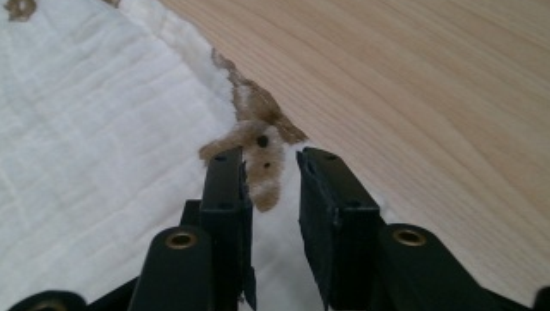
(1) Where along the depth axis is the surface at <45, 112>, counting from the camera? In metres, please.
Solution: 0.155 metres
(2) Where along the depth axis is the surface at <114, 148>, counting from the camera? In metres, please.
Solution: 0.149 metres
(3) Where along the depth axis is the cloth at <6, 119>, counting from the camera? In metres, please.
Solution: 0.153 metres
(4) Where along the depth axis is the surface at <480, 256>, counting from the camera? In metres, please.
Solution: 0.137 metres
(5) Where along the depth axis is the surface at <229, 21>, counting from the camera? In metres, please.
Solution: 0.187 metres
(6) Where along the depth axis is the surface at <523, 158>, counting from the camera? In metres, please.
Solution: 0.157 metres
